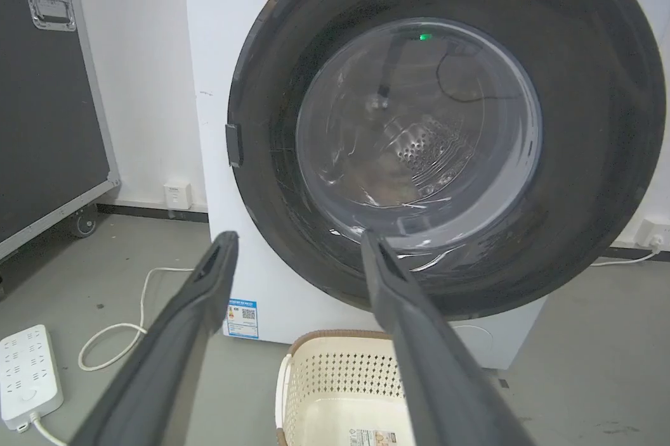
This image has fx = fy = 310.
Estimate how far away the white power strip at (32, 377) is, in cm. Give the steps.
True size ≈ 10.9 cm
Edge pixels: (0, 385), (56, 372)
Apparent size = √((56 - 0)² + (385 - 372)²) = 57 px
Distance = focal length · true size / apparent size = 310 · 10.9 / 57 = 59.3 cm
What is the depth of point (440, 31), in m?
0.39
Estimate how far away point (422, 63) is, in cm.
42.2
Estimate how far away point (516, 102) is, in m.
0.41
